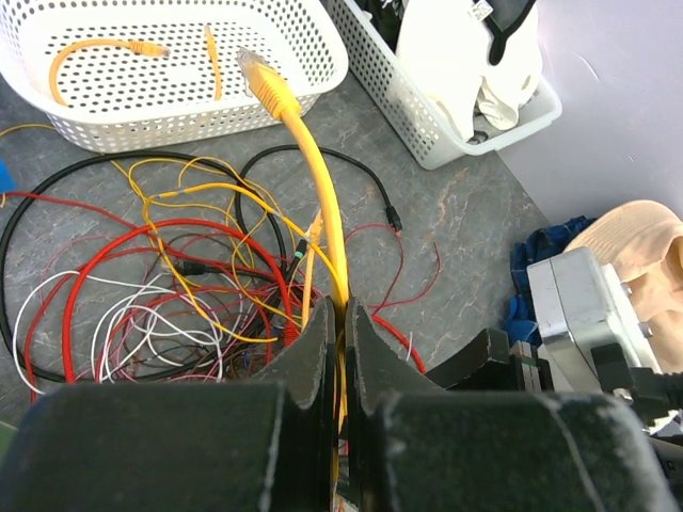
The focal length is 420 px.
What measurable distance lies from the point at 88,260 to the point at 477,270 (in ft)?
1.520

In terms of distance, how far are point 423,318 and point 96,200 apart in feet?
1.254

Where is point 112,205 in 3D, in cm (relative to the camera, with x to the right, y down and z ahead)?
(-24.0, -5.3, 42.4)

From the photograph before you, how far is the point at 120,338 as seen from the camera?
14.65 inches

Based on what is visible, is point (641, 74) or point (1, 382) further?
point (641, 74)

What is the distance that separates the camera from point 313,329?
11.1cm

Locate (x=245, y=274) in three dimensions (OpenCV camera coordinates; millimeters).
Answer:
(-107, 18, 440)

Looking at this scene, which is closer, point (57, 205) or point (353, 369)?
point (353, 369)

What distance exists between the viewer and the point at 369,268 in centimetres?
51.1

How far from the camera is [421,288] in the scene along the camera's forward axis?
0.528 m

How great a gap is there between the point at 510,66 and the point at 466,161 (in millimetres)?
145

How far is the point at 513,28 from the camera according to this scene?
545mm

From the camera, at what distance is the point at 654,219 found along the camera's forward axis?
0.520 metres

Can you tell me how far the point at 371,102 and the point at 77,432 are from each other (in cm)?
64.7

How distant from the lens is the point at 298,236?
49.0 centimetres

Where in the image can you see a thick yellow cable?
(320, 181)

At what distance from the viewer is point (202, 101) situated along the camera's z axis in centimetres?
50.7

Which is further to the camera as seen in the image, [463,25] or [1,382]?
[463,25]
